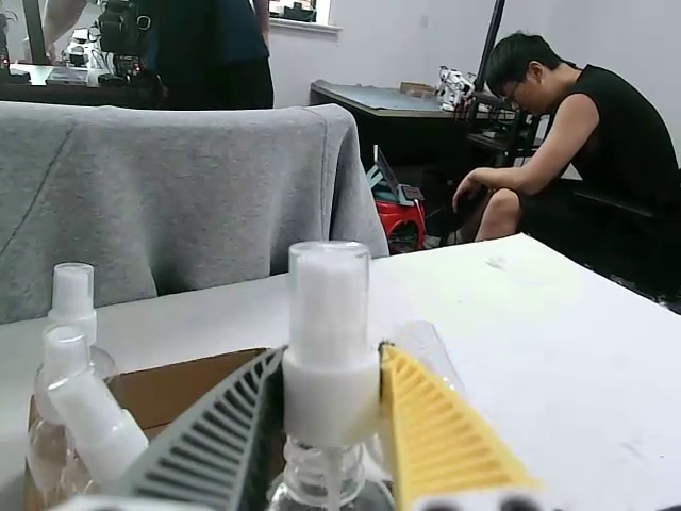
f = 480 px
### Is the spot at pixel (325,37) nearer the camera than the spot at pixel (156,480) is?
No.

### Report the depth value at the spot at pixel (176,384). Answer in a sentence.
Along the camera's viewing axis, the spot at pixel (176,384) is 0.37 m out.

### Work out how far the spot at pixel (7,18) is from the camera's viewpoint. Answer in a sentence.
The z-distance from the camera to the spot at pixel (7,18) is 1.35 m.

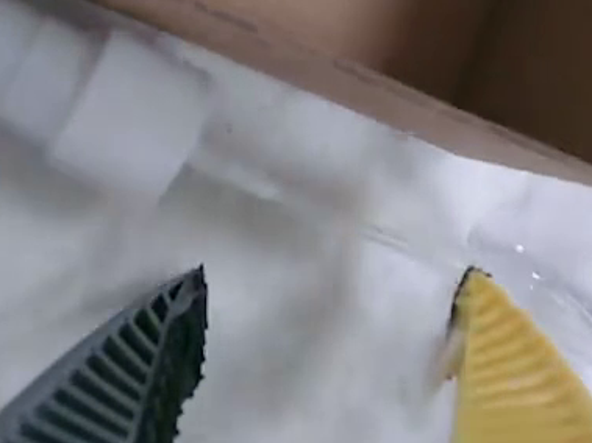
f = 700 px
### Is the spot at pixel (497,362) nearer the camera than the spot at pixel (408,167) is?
Yes.

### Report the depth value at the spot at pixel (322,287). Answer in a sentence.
Along the camera's viewing axis, the spot at pixel (322,287) is 0.15 m out.

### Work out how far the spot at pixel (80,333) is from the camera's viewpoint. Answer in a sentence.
The z-distance from the camera to the spot at pixel (80,333) is 0.14 m.

